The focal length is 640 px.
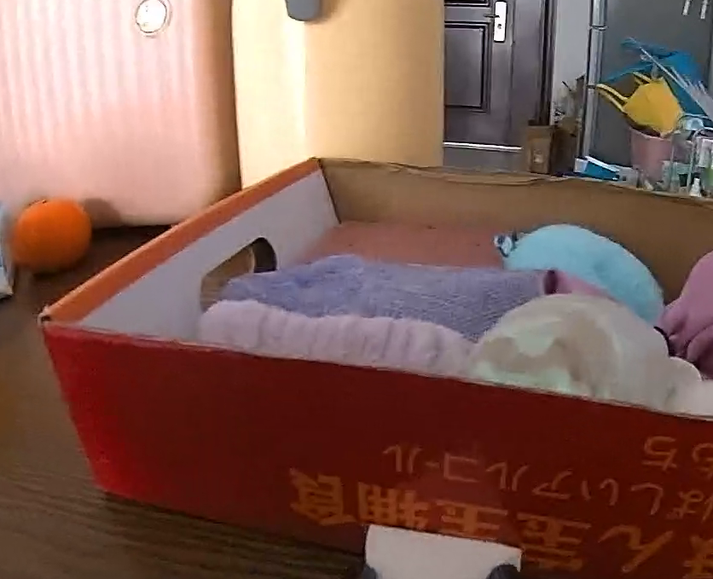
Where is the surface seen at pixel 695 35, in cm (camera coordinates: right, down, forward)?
(145.4, -123.9, 243.0)

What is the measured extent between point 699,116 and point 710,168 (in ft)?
1.555

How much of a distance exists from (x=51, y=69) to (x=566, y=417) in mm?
482

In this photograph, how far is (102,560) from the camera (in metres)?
0.184

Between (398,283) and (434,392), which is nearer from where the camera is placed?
(434,392)

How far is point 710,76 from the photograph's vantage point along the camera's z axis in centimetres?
247.0

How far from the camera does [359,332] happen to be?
20.3 cm

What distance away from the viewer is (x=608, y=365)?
0.477 feet

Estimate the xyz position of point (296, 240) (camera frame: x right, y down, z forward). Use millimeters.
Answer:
(-32, -27, 342)

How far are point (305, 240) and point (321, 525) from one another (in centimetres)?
19.7

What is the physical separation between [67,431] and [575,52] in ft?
14.900

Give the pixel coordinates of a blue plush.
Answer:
[586, 268]

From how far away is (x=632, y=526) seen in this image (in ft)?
0.458

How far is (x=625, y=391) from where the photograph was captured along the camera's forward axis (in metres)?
0.144

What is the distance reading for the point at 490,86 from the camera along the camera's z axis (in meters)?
4.455

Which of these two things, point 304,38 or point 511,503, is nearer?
point 511,503

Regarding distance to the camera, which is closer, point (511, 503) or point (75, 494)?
point (511, 503)

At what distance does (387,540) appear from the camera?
16.0 centimetres
